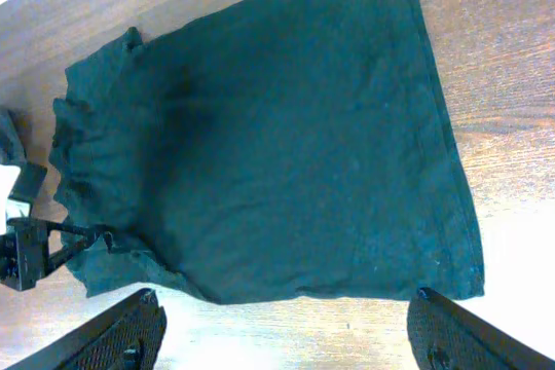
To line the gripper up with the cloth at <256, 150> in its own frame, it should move 3.5 cm left and 5.8 cm down.
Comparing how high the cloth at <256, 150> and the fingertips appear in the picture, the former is higher.
